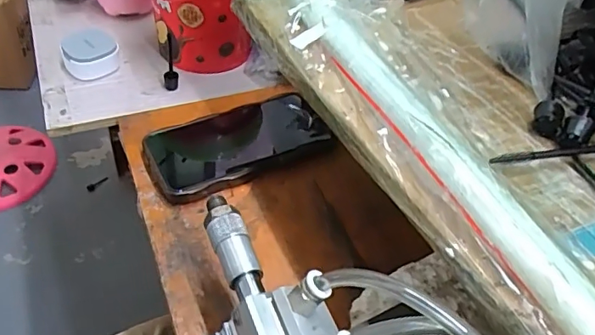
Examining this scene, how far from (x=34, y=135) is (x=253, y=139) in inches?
39.38

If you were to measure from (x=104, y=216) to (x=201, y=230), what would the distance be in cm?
96.7

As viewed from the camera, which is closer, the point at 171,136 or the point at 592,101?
the point at 592,101

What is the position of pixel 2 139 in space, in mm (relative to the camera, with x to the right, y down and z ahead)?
(-826, -75, 1324)

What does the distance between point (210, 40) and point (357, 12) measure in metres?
0.19

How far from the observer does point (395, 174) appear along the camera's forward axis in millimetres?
268

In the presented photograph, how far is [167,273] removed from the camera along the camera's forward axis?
14.21 inches

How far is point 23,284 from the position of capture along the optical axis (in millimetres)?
1116

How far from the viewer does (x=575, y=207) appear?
0.27 metres

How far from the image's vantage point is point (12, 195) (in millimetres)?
1231

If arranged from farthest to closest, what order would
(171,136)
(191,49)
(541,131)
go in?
(171,136)
(191,49)
(541,131)

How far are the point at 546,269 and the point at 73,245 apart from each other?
3.859 ft

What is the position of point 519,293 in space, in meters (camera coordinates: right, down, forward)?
(0.090, 0.051, 0.221)

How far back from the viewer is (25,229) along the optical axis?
3.915 feet

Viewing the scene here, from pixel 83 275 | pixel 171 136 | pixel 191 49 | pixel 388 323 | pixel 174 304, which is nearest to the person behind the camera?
pixel 388 323

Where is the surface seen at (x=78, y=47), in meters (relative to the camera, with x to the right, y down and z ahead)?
(-0.225, -0.123, 0.487)

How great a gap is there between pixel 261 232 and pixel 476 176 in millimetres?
194

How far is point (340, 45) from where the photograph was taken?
32.6cm

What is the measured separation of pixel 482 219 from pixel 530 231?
19 millimetres

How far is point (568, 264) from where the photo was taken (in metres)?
0.22

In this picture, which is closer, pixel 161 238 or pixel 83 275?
pixel 161 238

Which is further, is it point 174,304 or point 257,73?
point 257,73

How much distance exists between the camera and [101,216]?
1.25 m
